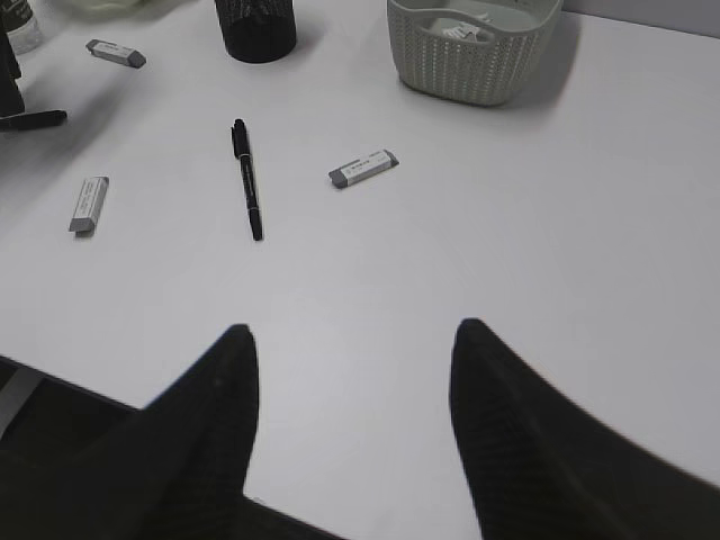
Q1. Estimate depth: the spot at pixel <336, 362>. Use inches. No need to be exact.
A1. Approx. 15 in

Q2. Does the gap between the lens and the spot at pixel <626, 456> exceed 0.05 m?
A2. Yes

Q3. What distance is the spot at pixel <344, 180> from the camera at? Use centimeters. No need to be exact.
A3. Approx. 47 cm

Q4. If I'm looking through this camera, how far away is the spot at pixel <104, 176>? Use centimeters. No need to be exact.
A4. Approx. 49 cm

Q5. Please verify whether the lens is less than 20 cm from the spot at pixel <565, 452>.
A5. Yes

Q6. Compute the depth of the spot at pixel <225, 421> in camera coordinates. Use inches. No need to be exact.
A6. Approx. 4 in

